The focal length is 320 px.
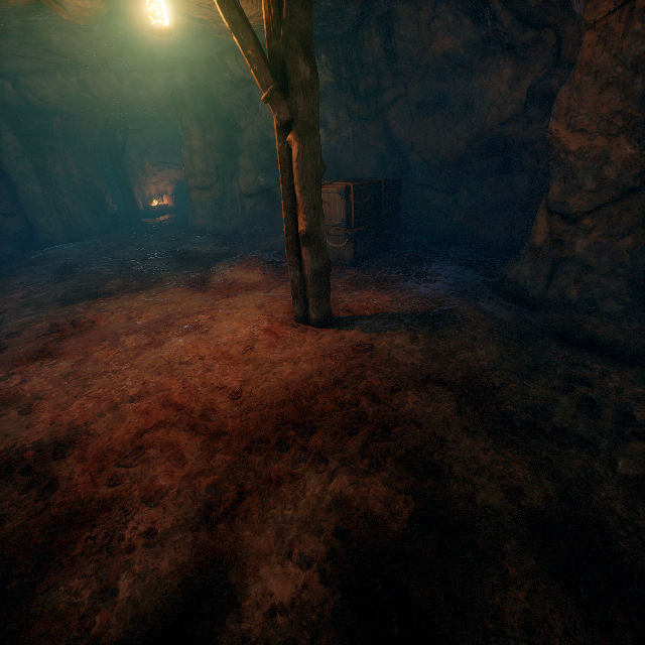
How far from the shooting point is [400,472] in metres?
2.38

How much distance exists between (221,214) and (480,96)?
8.87m

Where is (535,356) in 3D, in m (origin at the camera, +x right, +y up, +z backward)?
(2.46, -0.39, -3.72)

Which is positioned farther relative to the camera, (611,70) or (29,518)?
(611,70)

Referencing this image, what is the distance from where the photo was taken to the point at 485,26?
6.32 metres

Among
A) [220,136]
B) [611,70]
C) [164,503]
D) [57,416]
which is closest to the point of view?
[164,503]

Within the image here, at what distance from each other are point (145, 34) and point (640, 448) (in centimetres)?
1156

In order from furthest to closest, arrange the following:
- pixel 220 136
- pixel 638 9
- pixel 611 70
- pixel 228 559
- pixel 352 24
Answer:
1. pixel 220 136
2. pixel 352 24
3. pixel 611 70
4. pixel 638 9
5. pixel 228 559

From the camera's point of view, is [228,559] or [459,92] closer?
[228,559]

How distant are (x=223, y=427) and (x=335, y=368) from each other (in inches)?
53.7

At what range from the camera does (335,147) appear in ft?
36.9

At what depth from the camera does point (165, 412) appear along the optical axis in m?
3.20

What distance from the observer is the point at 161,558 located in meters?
2.01

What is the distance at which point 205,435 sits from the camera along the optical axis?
2898mm

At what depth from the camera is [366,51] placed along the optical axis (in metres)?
8.35

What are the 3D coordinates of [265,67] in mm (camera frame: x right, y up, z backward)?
(-596, 2672, -3373)

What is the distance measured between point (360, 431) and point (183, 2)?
7225mm

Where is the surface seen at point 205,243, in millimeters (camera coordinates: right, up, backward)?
(-3880, 2614, -10656)

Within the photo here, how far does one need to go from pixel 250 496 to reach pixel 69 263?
392 inches

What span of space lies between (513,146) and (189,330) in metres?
7.84

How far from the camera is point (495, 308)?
4891 mm

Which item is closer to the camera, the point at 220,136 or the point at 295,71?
the point at 295,71

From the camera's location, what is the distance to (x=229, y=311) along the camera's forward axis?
528 centimetres
